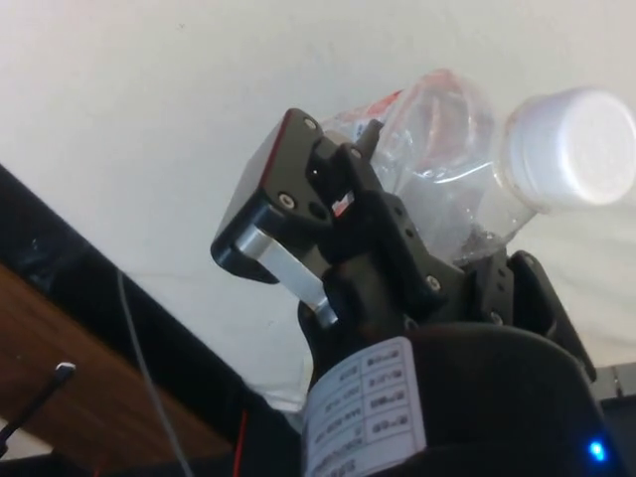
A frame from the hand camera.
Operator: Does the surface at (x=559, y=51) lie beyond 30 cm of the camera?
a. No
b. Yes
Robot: b
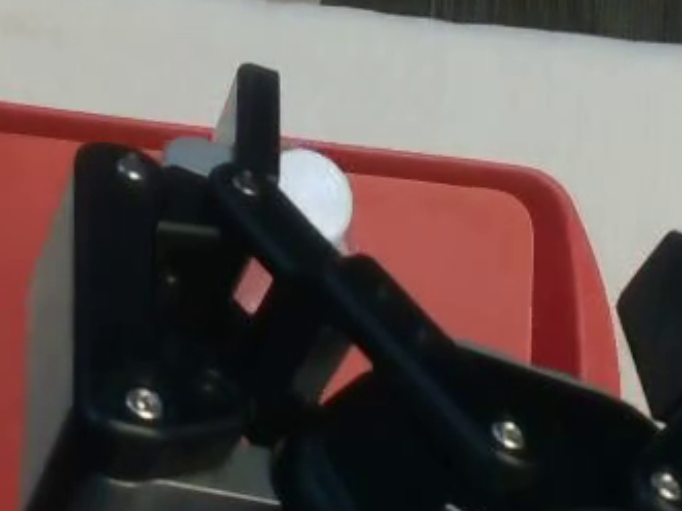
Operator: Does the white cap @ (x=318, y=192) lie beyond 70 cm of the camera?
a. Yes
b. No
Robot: b
